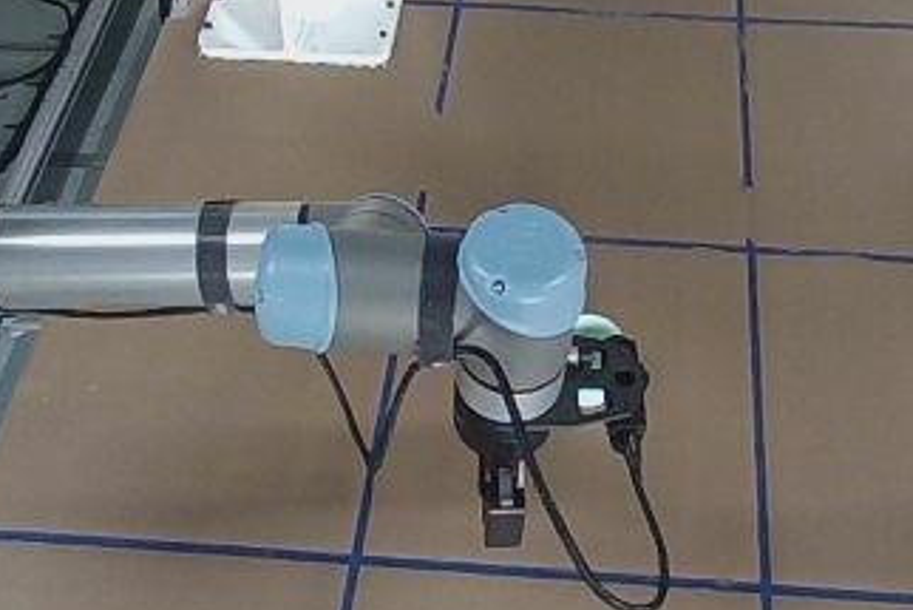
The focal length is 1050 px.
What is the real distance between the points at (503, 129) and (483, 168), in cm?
7.4
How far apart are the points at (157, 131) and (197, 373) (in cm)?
37.0
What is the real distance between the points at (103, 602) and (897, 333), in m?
0.870
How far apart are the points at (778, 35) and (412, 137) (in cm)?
52.8
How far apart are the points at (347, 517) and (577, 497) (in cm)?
23.1
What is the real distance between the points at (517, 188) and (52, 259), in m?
0.660
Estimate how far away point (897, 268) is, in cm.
122.7
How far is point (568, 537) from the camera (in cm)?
103.5
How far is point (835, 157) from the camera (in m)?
1.326
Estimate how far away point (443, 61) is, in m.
1.416
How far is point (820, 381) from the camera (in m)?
1.140
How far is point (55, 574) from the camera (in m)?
1.015
